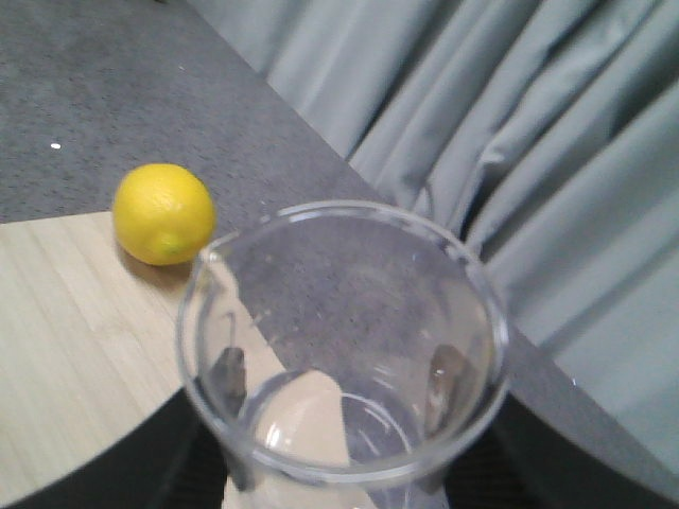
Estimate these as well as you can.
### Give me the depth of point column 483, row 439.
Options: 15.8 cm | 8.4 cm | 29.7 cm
8.4 cm

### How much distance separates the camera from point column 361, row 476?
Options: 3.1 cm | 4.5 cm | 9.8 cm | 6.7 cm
6.7 cm

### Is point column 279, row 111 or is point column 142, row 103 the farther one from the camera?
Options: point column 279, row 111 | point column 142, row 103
point column 279, row 111

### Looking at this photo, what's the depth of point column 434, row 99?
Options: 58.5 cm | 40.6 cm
58.5 cm

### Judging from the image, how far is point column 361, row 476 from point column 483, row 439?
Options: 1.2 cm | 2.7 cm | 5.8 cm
2.7 cm

